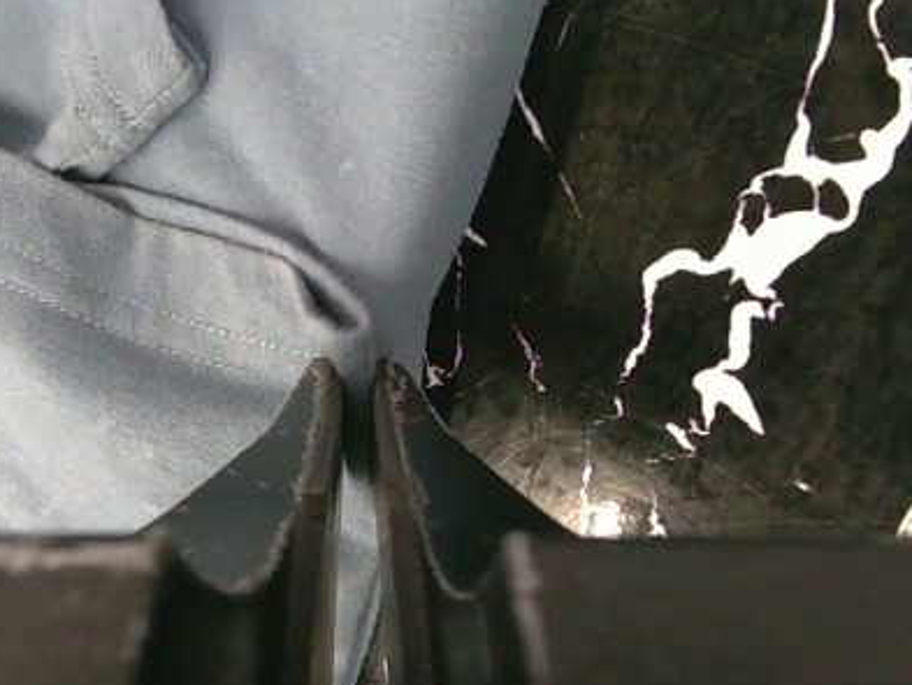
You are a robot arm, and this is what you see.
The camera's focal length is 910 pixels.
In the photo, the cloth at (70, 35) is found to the left of the gripper.
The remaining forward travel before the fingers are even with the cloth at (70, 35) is 2.7 inches.
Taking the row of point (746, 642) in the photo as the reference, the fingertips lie above it.
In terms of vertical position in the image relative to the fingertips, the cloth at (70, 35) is further up.
